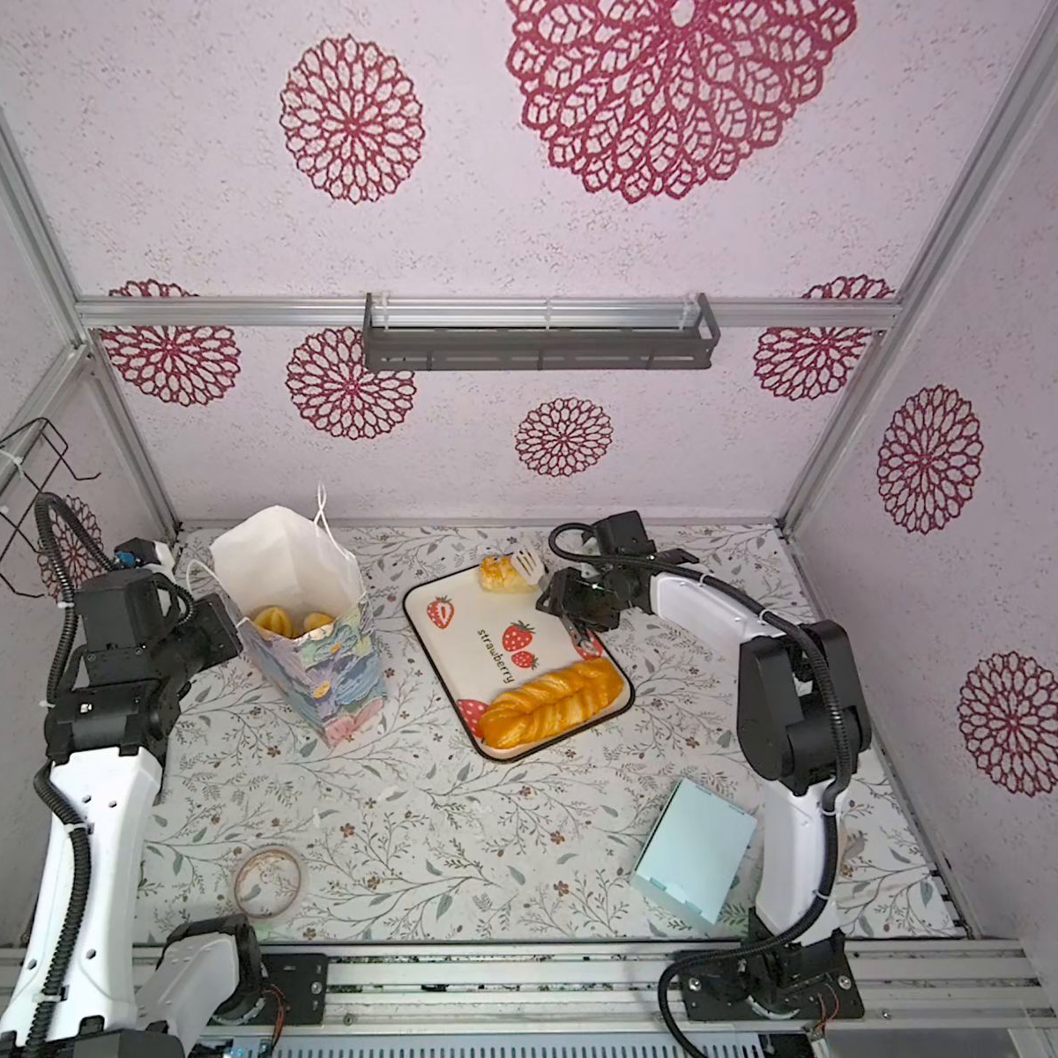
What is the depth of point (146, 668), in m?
0.542
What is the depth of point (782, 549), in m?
1.218
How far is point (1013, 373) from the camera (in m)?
0.796
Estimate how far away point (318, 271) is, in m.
0.916
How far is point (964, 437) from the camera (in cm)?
87.4
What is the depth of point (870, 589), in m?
1.086
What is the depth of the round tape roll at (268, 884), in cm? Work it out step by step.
Physical span ≈ 8.7 cm
Endpoints: (234, 884), (301, 884)
Apparent span = 301 - 234 = 67 px
Focal length ≈ 660 px
Depth = focal length · physical span / apparent span = 660 · 8.7 / 67 = 85.7 cm
